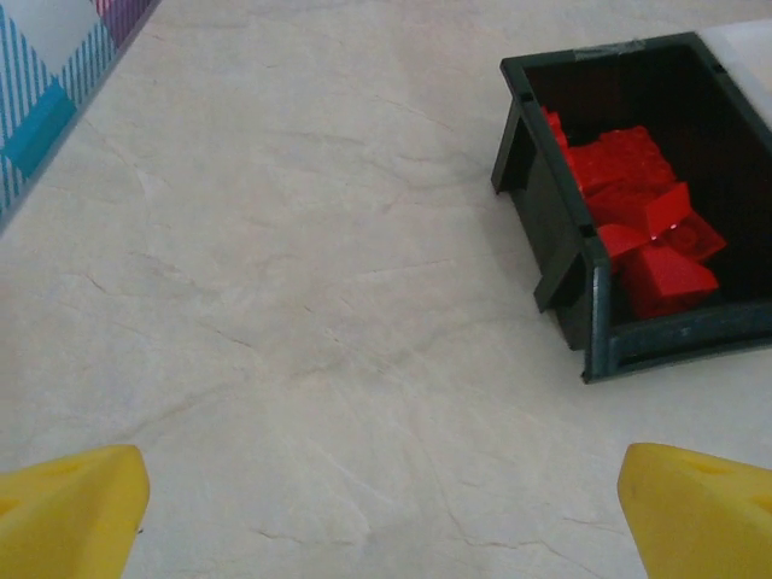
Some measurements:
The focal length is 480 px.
Q1. Compared with the jaws, is the black bin at pixel (597, 314) on the left or the right?
A1. Right.

Q2. Going 0.07 meters along the direction the fingers point: short of the black bin at pixel (597, 314) still?
A2. Yes.

